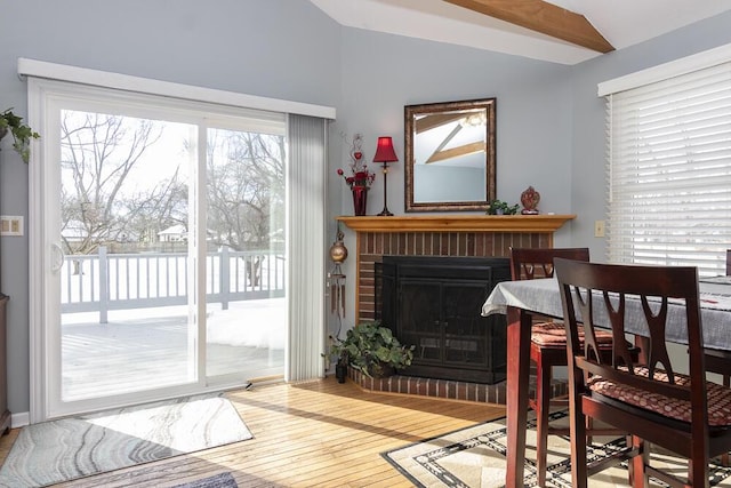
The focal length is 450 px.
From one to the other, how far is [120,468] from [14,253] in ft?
4.66

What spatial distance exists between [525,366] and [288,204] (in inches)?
85.1

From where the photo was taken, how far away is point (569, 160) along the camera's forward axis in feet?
10.6

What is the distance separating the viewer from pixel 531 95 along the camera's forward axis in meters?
3.30

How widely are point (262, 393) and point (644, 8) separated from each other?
11.2 ft

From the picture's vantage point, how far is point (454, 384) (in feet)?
10.4

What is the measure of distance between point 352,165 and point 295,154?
525 millimetres

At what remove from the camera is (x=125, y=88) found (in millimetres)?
2828

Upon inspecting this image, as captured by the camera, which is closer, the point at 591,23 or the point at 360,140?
the point at 591,23

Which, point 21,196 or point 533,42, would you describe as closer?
point 21,196

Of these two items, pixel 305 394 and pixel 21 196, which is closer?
pixel 21 196

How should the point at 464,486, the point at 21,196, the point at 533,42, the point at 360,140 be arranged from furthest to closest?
the point at 360,140 → the point at 533,42 → the point at 21,196 → the point at 464,486

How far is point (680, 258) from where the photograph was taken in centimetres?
259

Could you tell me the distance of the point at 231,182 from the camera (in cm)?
337

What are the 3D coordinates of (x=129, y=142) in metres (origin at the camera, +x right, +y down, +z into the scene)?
(-1.58, -0.68, 3.02)

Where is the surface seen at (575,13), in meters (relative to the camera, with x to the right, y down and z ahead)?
(1.29, -1.42, 2.78)

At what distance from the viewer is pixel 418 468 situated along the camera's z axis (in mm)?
2146

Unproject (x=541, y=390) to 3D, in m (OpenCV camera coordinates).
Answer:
(0.75, 0.62, 1.91)

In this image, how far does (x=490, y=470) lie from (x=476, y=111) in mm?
2449

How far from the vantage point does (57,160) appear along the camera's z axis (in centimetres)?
277

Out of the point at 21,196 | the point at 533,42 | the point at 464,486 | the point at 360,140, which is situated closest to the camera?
the point at 464,486

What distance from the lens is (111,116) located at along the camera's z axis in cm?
295

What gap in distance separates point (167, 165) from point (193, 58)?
752 mm
